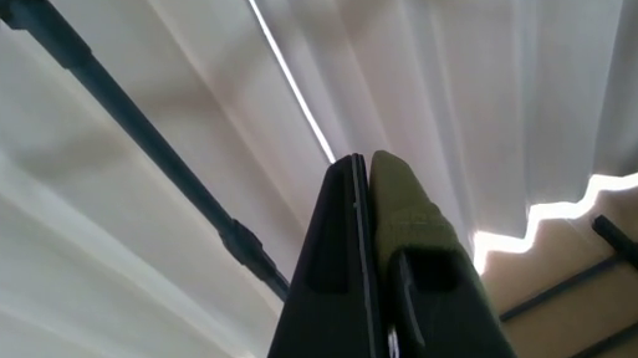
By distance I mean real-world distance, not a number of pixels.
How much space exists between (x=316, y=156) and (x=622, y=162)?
0.89 m

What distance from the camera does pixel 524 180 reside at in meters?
1.00

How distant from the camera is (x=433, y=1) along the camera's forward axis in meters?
0.64

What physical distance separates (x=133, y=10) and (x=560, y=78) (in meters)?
0.79

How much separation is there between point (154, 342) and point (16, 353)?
0.901 ft

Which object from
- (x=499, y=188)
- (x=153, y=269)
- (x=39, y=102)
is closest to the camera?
(x=39, y=102)

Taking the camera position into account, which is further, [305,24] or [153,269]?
[153,269]

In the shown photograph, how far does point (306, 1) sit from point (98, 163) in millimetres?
404

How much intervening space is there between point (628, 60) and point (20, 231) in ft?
3.99

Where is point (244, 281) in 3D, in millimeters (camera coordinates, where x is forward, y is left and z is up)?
(938, 173, -238)

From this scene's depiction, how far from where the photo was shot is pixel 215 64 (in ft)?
1.98

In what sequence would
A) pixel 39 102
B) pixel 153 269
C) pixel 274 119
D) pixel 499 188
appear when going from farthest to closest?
pixel 499 188 > pixel 153 269 > pixel 274 119 > pixel 39 102

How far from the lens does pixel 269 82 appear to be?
64.8cm

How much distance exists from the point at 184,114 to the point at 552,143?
824 millimetres

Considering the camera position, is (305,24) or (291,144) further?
(291,144)

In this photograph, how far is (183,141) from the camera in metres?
0.66

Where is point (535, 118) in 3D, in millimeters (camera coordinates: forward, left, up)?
(873, -476, 133)

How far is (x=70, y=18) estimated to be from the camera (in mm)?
503

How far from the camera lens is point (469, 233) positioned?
107.3 cm

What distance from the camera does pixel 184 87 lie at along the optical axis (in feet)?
1.98

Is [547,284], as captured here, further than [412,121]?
Yes

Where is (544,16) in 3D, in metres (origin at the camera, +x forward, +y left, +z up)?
(0.710, -0.402, 0.291)

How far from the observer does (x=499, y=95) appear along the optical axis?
2.621 ft
